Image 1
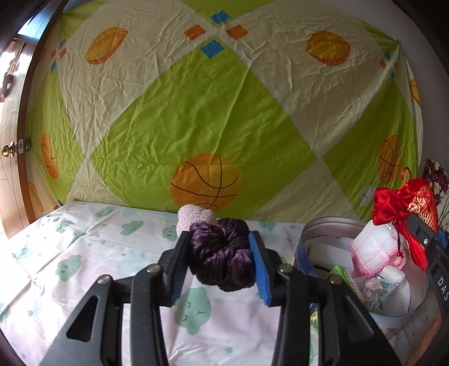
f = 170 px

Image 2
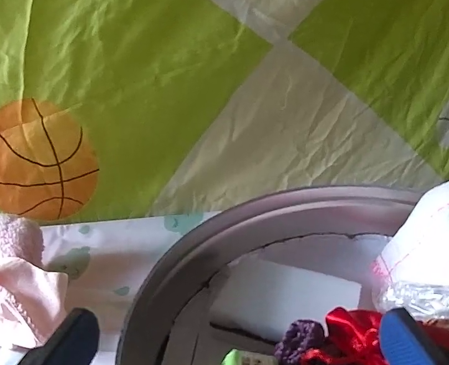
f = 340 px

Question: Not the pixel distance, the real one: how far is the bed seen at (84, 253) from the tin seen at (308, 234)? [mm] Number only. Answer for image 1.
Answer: 413

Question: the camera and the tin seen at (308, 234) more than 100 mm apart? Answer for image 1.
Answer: yes

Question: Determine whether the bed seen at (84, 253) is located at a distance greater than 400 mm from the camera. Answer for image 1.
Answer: no

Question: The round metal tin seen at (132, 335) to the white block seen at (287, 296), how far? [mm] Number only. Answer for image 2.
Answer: 99

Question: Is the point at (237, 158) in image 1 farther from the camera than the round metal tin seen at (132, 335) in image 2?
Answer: yes

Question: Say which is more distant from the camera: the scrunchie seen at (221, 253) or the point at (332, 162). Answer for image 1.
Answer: point at (332, 162)

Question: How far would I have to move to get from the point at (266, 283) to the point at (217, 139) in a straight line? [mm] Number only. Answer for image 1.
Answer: 290

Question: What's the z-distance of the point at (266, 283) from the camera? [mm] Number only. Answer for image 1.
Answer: 71

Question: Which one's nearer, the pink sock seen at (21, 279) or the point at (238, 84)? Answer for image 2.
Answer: pink sock seen at (21, 279)

